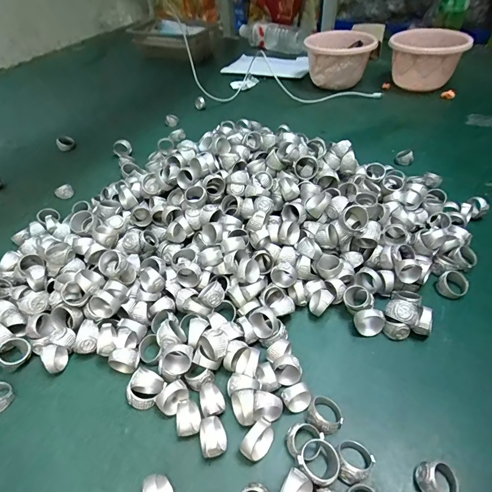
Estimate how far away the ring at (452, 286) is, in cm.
34.6
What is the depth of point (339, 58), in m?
0.729
